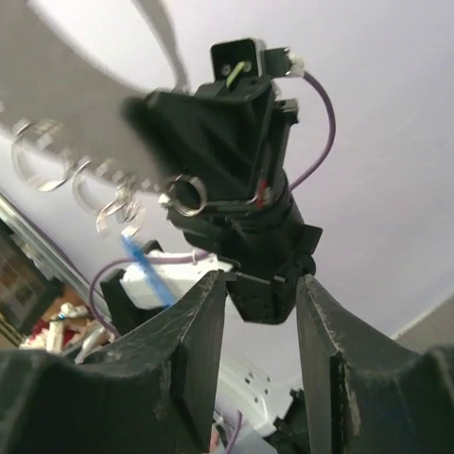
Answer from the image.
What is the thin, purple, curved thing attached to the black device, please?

A cable

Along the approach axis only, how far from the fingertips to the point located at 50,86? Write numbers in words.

six centimetres

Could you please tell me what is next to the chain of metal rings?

A black mechanical device is next to the rings.

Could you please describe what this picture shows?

A black robotic device with purple cables and a chain of metal rings beside it is seen above two dark gripper fingers, against a pale surface.

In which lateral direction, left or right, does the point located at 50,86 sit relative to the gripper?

left

